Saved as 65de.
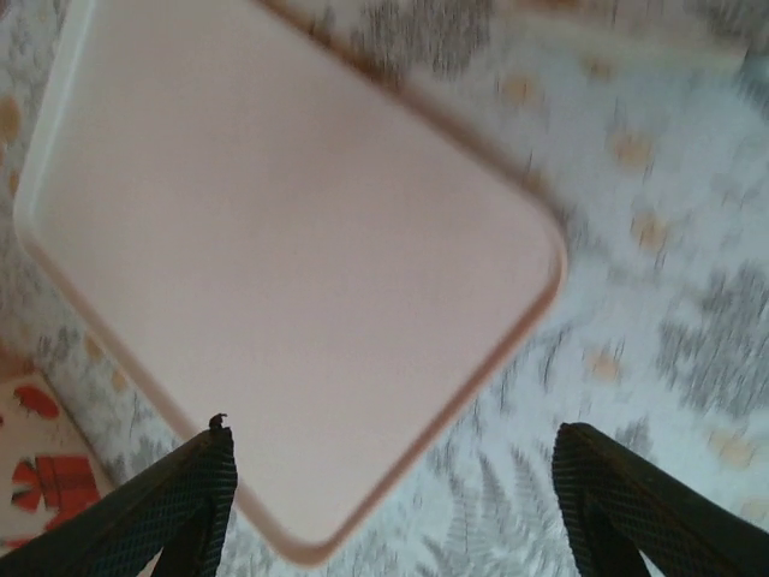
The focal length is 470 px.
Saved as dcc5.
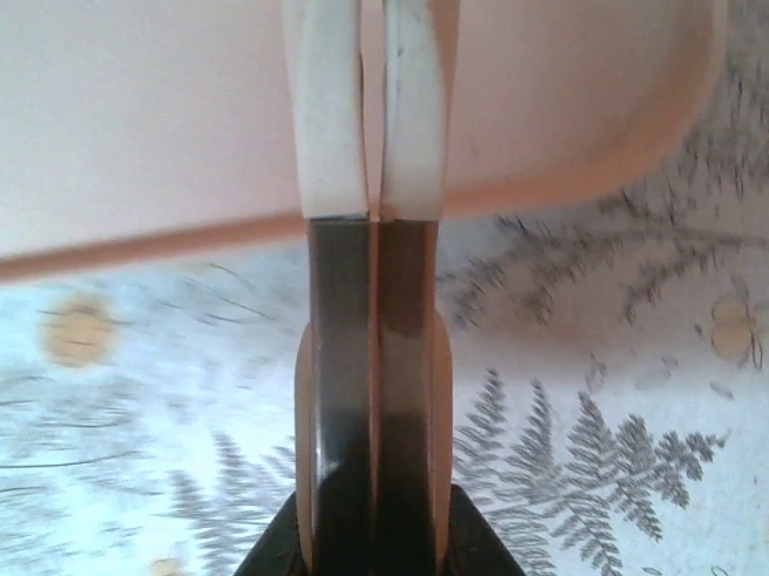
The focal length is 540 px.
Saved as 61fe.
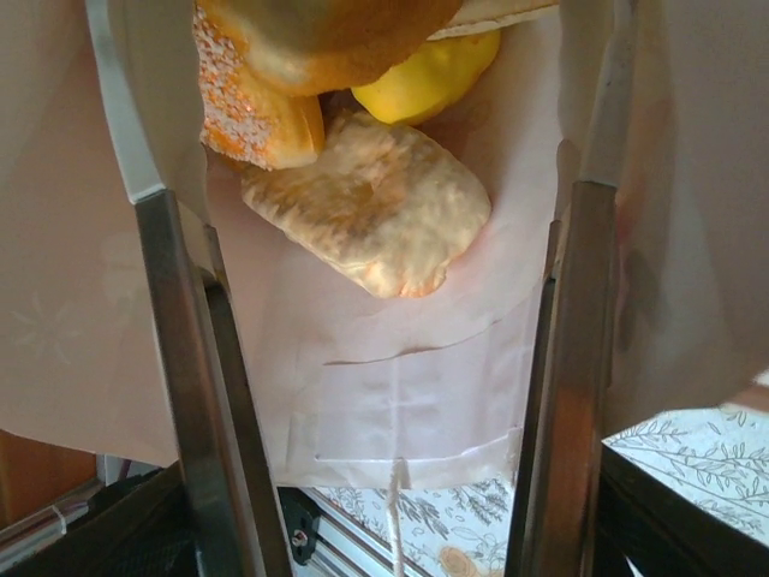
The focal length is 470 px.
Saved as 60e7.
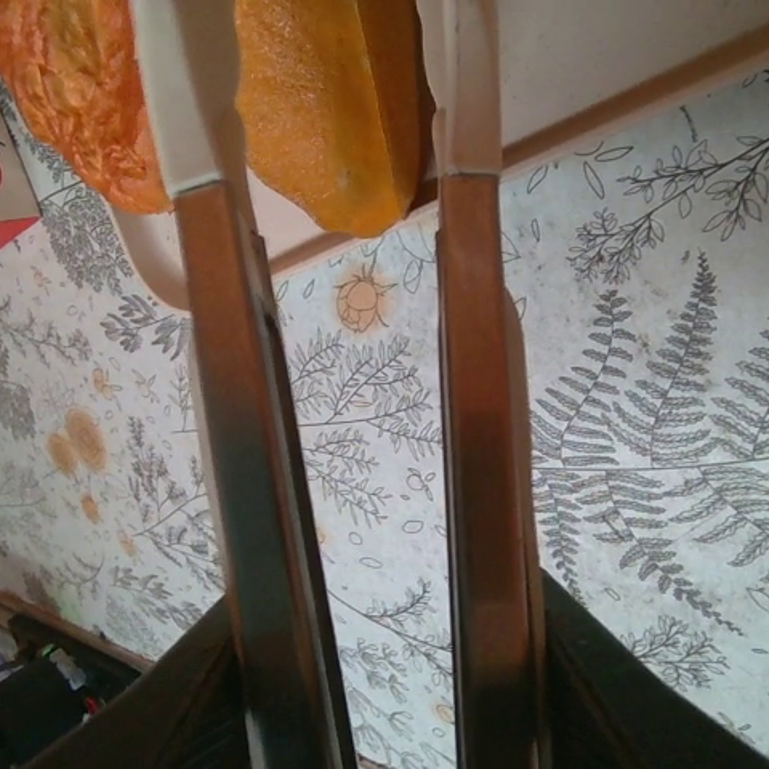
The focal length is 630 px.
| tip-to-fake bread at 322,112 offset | 0.015 meters left, 0.064 meters up and 0.082 meters forward. |
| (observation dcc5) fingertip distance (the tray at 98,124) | 0.124 meters. |
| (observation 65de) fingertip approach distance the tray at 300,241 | 0.189 meters. |
